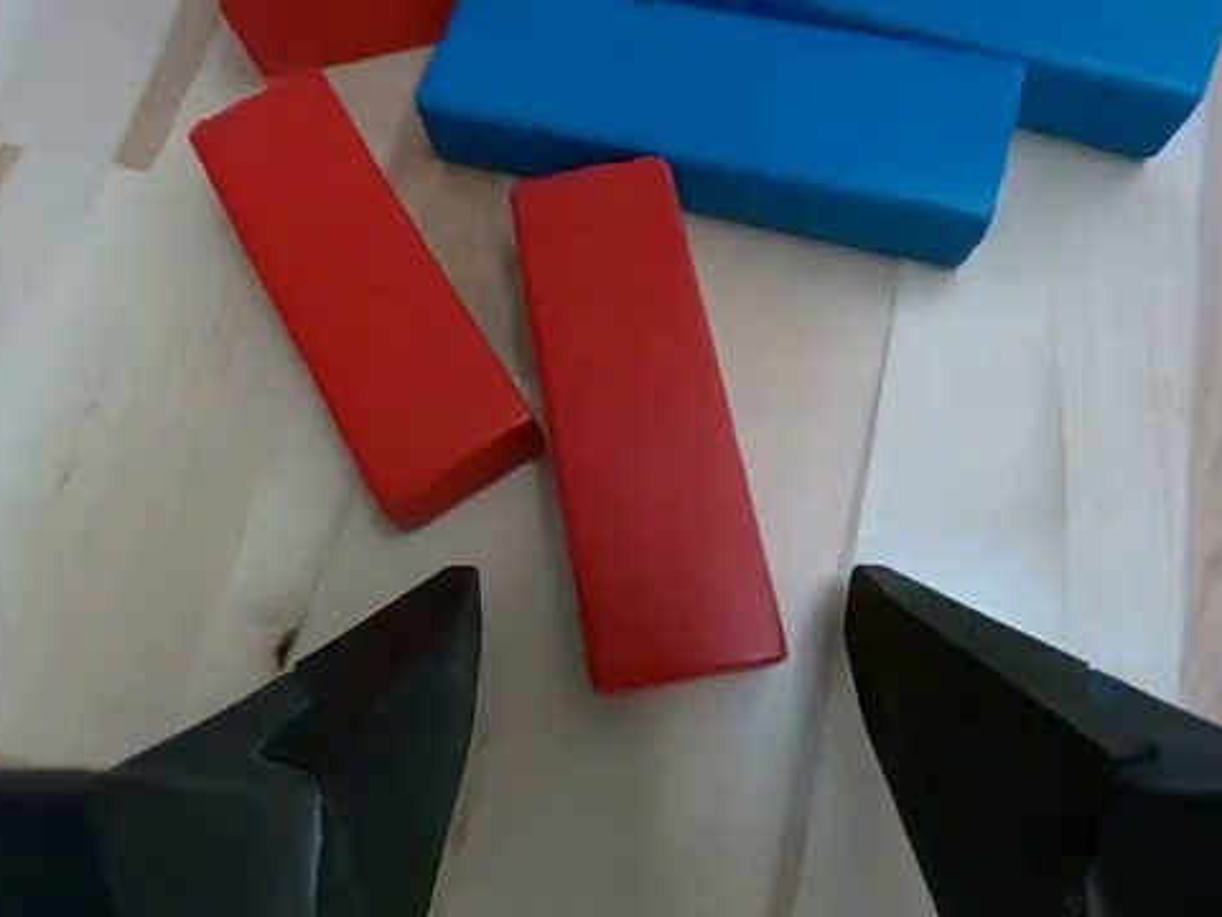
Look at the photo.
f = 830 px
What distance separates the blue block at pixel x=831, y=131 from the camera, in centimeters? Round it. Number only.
12

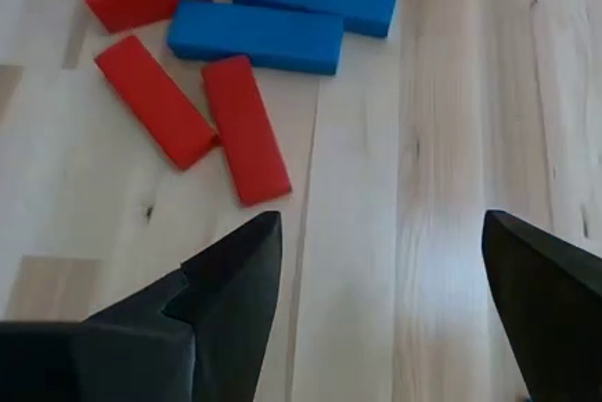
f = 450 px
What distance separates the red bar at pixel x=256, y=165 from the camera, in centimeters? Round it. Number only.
21

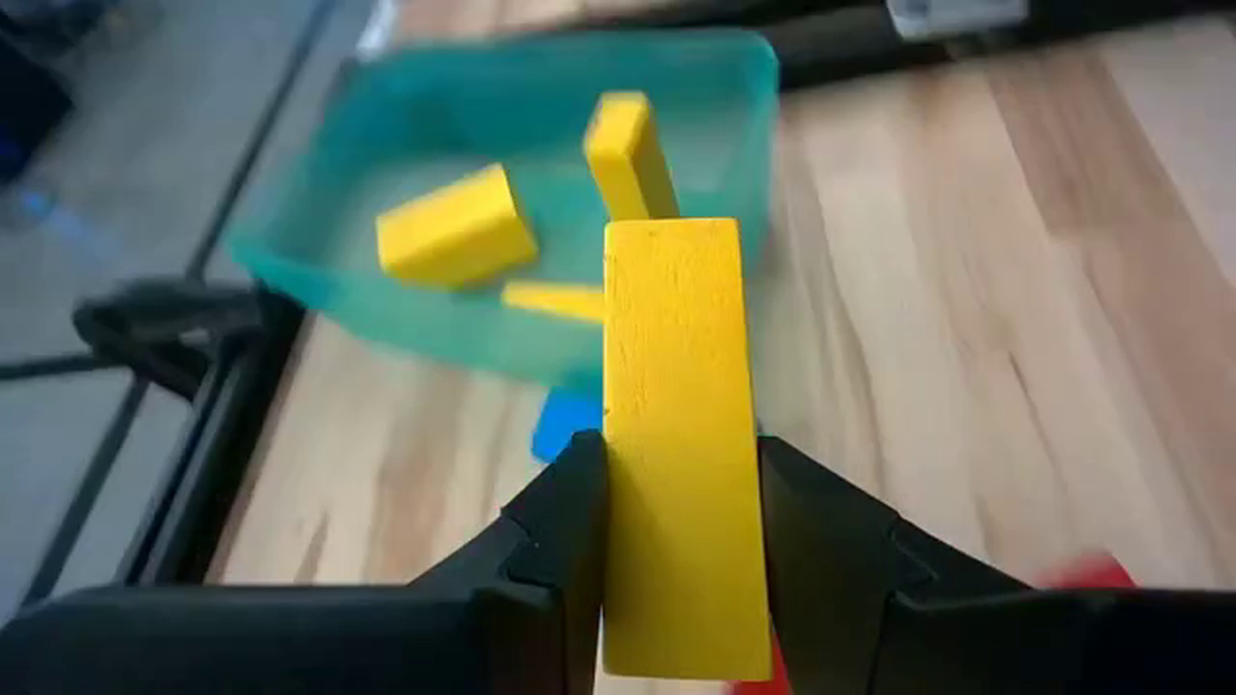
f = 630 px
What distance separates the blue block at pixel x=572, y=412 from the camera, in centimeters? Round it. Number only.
22

